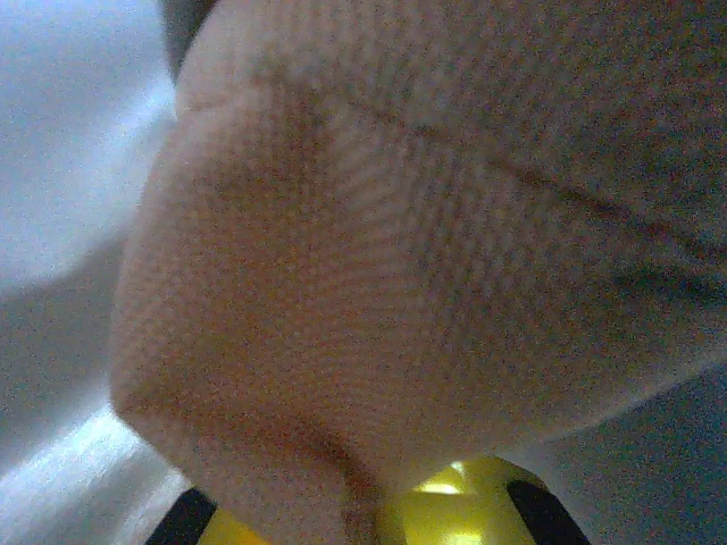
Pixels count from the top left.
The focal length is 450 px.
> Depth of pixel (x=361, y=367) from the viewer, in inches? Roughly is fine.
3 in from the camera.
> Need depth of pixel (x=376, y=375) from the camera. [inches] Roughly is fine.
3 in.
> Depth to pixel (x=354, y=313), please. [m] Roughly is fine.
Roughly 0.07 m from the viewpoint.
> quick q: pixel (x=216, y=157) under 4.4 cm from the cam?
No
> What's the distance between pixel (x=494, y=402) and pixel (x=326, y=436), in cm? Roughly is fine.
Just about 3 cm.
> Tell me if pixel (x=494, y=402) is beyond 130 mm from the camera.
No
